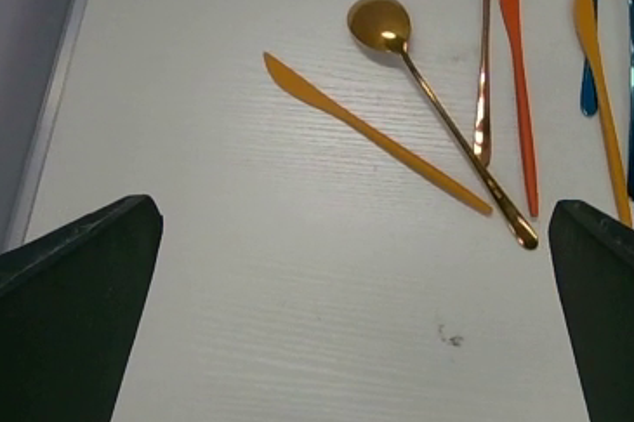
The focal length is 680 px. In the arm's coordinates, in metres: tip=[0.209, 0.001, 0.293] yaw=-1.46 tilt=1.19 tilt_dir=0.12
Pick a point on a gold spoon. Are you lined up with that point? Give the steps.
Gold spoon: at (383, 25)
Where the gripper would land if lowered vertically: (382, 299)
Offset right in the image ≈ 0.000 m
Offset up in the image ≈ 0.181 m
Image right, in the arm's axes = (cos(yaw), sin(yaw)) = (cos(-1.46), sin(-1.46)) = (0.111, -0.994)
Image up, in the arm's axes = (-sin(yaw), cos(yaw)) = (0.994, 0.111)
Move = offset right * image right + offset up * image up = 0.000 * (0.111, -0.994) + 0.181 * (0.994, 0.111) = (0.180, 0.020) m
New position = tip + move = (0.209, 0.001) + (0.180, 0.020) = (0.389, 0.021) m
Distance to move = sqrt(0.180^2 + 0.020^2) = 0.181 m
Lined up (within 0.02 m)? 0.181 >= 0.02, so no
